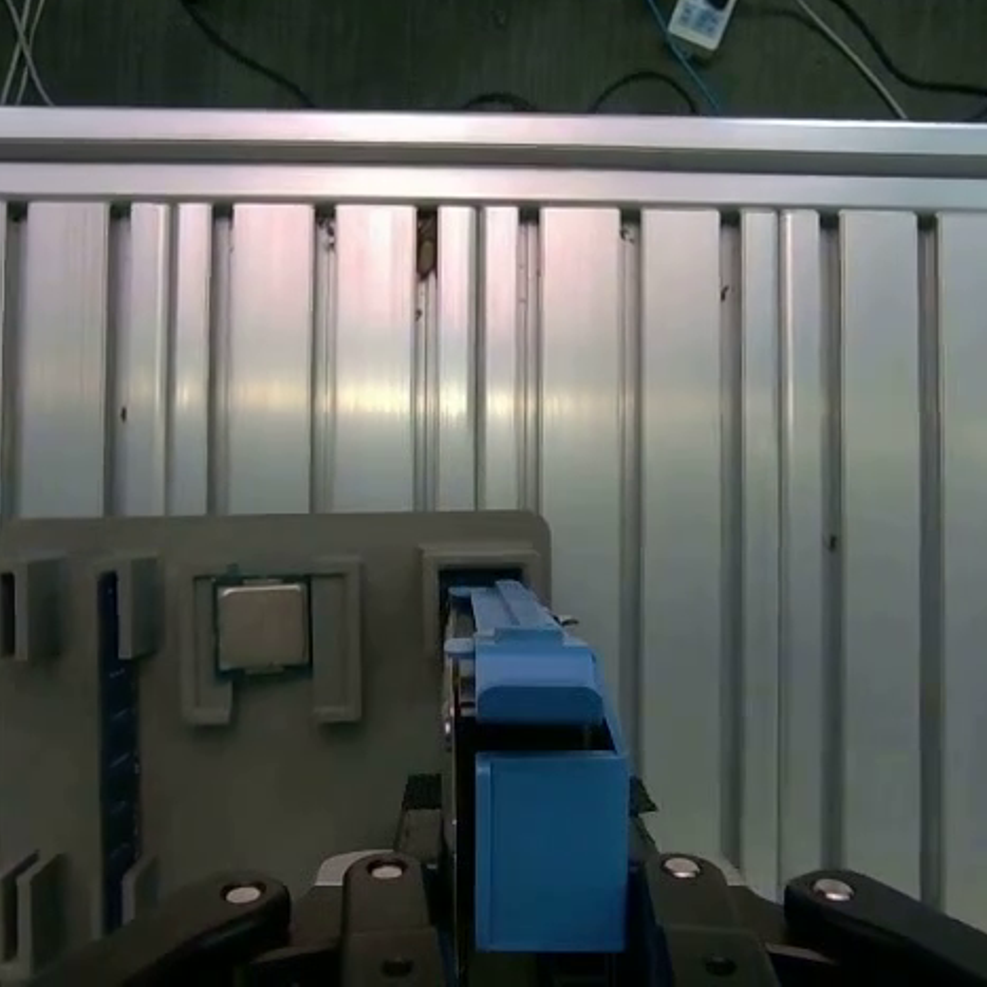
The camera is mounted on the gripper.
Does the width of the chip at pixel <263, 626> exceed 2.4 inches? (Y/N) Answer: N
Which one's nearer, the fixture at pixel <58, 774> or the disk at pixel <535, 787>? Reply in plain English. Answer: the disk
